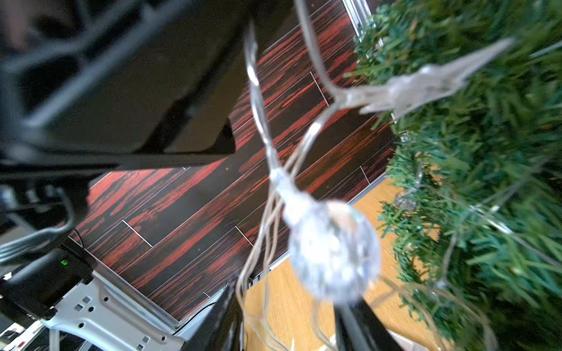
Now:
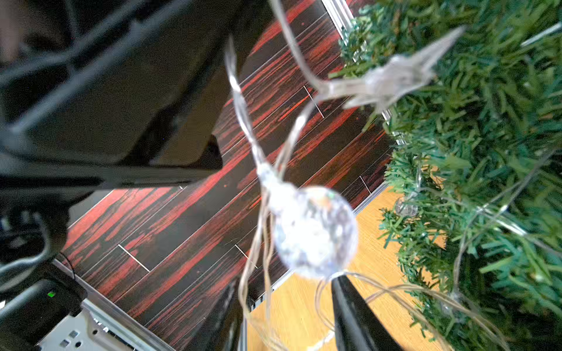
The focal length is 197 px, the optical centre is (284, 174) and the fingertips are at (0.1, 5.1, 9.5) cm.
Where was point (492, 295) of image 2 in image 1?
[475, 284]
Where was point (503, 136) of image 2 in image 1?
[502, 142]
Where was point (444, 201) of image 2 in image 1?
[441, 198]
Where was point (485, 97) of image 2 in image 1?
[489, 105]
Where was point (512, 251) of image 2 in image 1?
[497, 247]
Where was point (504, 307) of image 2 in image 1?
[485, 295]
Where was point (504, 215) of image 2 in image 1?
[494, 215]
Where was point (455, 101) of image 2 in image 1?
[460, 107]
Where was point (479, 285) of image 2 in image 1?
[465, 275]
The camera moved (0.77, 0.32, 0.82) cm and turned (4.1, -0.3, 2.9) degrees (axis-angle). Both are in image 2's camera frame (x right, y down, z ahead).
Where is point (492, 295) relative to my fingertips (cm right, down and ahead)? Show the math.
Match in image 1: (475, 284)
Lens distortion: small
Without the rotation = (475, 284) rotated by (-4.1, 0.3, -2.9) degrees = (491, 293)
Disparity in y = 293 - 295 = -2 px, too small to triangulate
Depth by eye ~ 12.1 cm
Right of the camera ~ 12.8 cm
Down from the camera ~ 7.0 cm
Offset = (right, down, depth) - fingertips = (12.8, 7.0, 12.1) - (0.1, 5.1, 9.5) = (12.7, 1.9, 2.6) cm
Would closing now pinch that exact spot? no
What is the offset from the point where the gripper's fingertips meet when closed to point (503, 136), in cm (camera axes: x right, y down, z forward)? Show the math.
Match in image 1: (502, 142)
Lens distortion: small
Without the rotation = (502, 142) rotated by (-4.1, 0.3, -2.9) degrees = (500, 145)
Disparity in y = 145 - 136 = 9 px, too small to triangulate
Depth by eye ~ 10.9 cm
Right of the camera ~ 12.2 cm
Down from the camera ~ -1.9 cm
Offset = (right, down, depth) - fingertips = (12.2, -1.9, 10.9) - (0.1, 5.1, 9.5) = (12.1, -7.0, 1.4) cm
Would closing now pinch that exact spot? no
